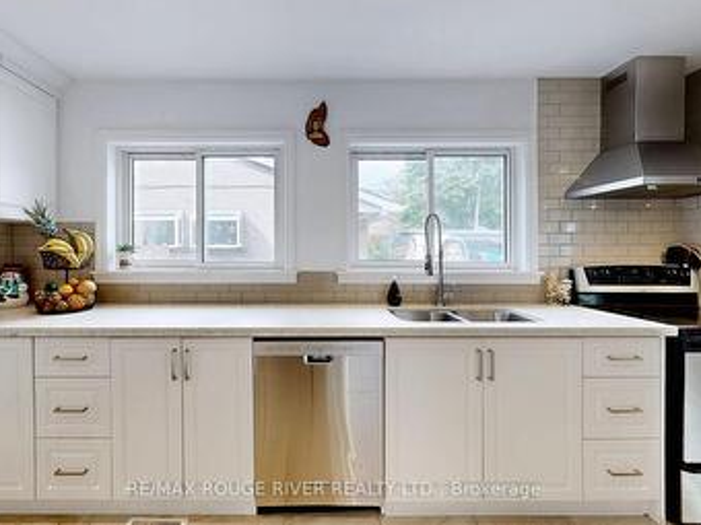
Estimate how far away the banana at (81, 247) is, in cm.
267.0
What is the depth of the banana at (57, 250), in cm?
254.2
